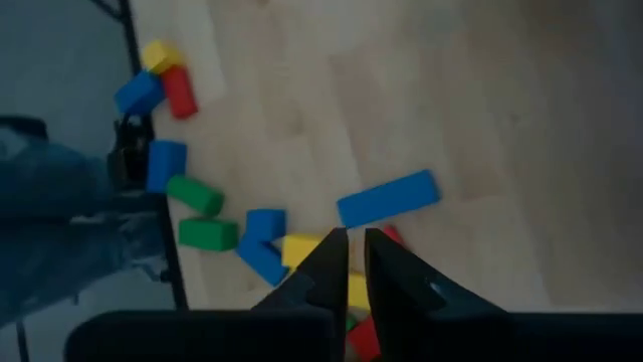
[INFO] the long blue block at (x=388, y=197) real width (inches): 1.2
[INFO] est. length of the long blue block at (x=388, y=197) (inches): 3.6
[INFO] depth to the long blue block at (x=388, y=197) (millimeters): 296
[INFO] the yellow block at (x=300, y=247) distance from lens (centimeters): 31.3
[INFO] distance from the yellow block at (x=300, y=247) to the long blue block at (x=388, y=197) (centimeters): 9.6
